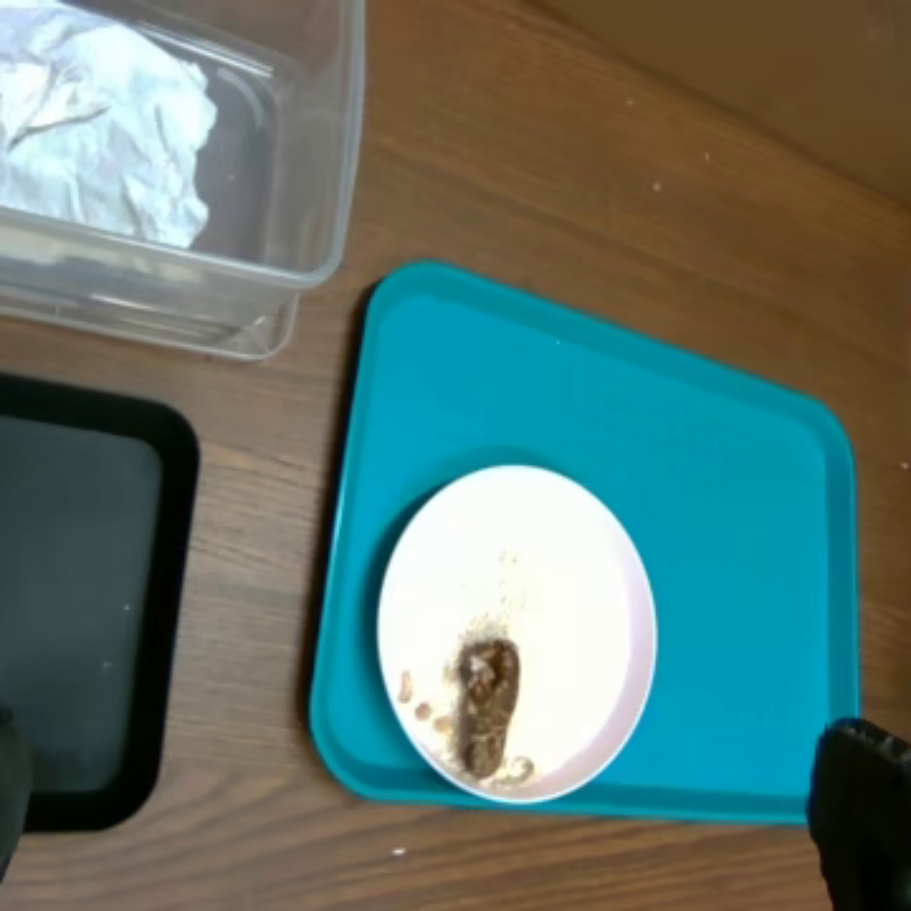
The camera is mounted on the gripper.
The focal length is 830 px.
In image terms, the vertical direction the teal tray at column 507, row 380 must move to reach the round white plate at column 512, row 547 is down.
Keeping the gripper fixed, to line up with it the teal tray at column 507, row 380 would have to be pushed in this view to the left.
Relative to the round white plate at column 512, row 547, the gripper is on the left.
